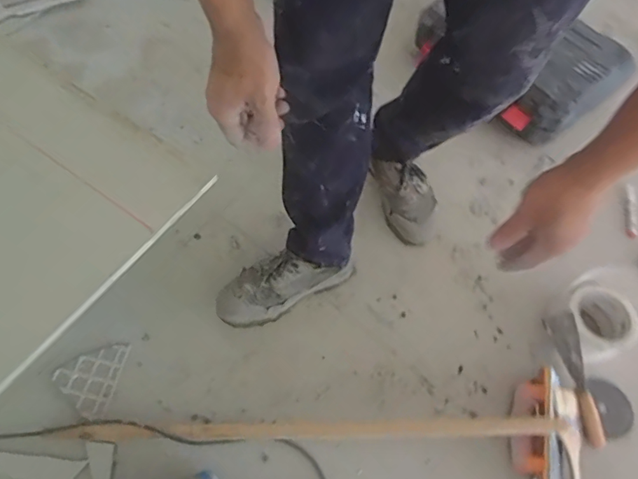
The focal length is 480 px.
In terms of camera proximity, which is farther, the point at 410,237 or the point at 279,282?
the point at 410,237

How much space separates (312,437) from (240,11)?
59.7 cm

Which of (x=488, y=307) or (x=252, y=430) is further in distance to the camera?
(x=488, y=307)

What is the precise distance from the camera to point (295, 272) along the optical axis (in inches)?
30.42

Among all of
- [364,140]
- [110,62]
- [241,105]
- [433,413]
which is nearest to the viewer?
[241,105]

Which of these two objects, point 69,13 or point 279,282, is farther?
point 69,13

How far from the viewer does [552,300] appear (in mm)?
848

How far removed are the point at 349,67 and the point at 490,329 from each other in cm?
51.8

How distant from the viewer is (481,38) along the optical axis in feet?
1.667

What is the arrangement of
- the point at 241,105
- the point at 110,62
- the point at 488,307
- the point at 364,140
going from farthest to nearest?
the point at 110,62 > the point at 488,307 > the point at 364,140 > the point at 241,105

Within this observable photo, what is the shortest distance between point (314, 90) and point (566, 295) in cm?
59.3

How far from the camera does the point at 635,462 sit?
1343 mm

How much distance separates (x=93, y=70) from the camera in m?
1.056

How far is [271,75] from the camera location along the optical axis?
17.48 inches

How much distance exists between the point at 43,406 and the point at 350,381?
1.558 feet

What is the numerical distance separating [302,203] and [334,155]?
12.0 centimetres

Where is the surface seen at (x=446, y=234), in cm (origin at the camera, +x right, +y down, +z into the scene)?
(24.1, -1.0, 90.9)

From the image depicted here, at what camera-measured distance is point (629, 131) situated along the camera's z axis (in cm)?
39.8

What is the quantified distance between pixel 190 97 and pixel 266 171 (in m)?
0.285

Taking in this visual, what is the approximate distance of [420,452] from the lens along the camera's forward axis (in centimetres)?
72.6

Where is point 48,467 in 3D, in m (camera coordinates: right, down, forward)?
(-0.390, 0.328, 0.674)

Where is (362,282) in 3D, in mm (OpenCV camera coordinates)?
(79, 78, 862)

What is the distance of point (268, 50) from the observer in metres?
0.435
